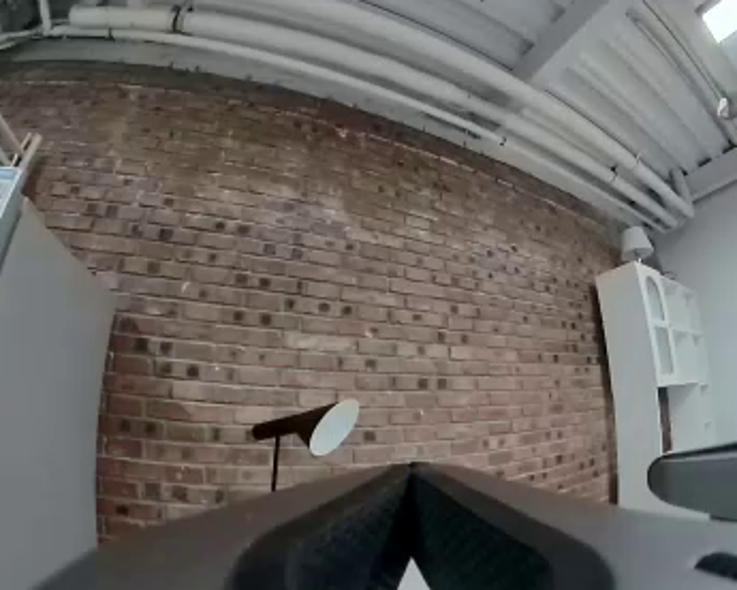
**Give me the range from the camera to the lamp near x=302, y=435.
(A) 16.1 cm
(B) 32.8 cm
(C) 7.9 cm
(D) 66.8 cm**
D

**Depth check: is the point at x=148, y=490 in front of the point at x=503, y=394 from the camera's point of view?
(A) No
(B) Yes**
B

**Which has more distance from the camera: the point at x=317, y=287 or the point at x=556, y=174?
(A) the point at x=556, y=174
(B) the point at x=317, y=287**
A

**The point at x=261, y=39 is how far from the camera?
(A) 100.2 cm
(B) 215.9 cm**
A

**Depth reading at the point at x=505, y=323?
(A) 129.8 cm
(B) 38.9 cm
(C) 71.1 cm
(D) 237.2 cm**
A

**Tell me how far into the scene the point at x=599, y=456 sits, measured from the camera.
(A) 249.3 cm
(B) 128.4 cm**
B

**How far apart, point to point, are the point at x=556, y=174 and the lamp near x=302, y=435?
(A) 194.5 cm
(B) 609.7 cm
(C) 344.4 cm
(D) 1079.5 cm**
A

